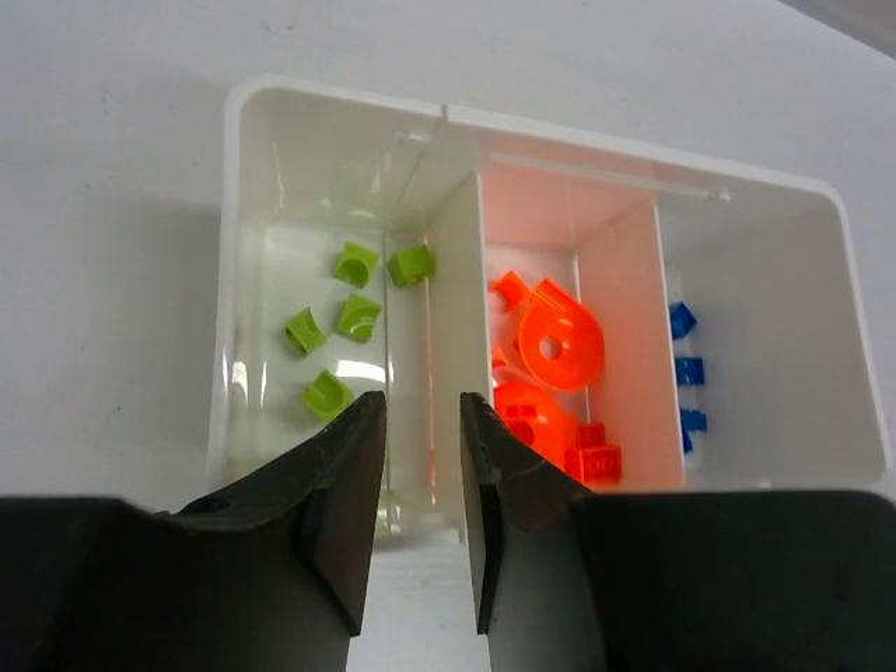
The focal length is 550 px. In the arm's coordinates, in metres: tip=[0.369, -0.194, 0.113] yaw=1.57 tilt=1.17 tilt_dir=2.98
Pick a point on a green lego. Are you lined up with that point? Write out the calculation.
Green lego: pixel (412, 265)
Where the gripper would land if it went straight down: (354, 435)
Error right in the picture ≈ 0.020 m
Error up in the picture ≈ 0.076 m
Picture right, in the arm's axes = (cos(yaw), sin(yaw)) = (cos(1.57), sin(1.57)) = (0.001, 1.000)
Picture up, in the arm's axes = (-sin(yaw), cos(yaw)) = (-1.000, 0.001)
Move = error right · picture right + error up · picture up = 0.020 · (0.001, 1.000) + 0.076 · (-1.000, 0.001) = (-0.076, 0.020) m
New position = tip + move = (0.369, -0.194) + (-0.076, 0.020) = (0.293, -0.174) m
Distance to move = √((-0.076)² + 0.020²) = 0.079 m
Lined up (within 0.02 m)? 0.079 ≥ 0.02, so no
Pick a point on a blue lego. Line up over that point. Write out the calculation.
Blue lego: pixel (682, 321)
Where the gripper would land if it went straight down: (354, 435)
Error right in the picture ≈ 0.181 m
Error up in the picture ≈ 0.067 m
Picture right, in the arm's axes = (cos(yaw), sin(yaw)) = (cos(1.57), sin(1.57)) = (0.001, 1.000)
Picture up, in the arm's axes = (-sin(yaw), cos(yaw)) = (-1.000, 0.001)
Move = error right · picture right + error up · picture up = 0.181 · (0.001, 1.000) + 0.067 · (-1.000, 0.001) = (-0.067, 0.181) m
New position = tip + move = (0.369, -0.194) + (-0.067, 0.181) = (0.302, -0.013) m
Distance to move = √((-0.067)² + 0.181²) = 0.193 m
Lined up to begin with (within 0.02 m)? 0.193 ≥ 0.02, so no
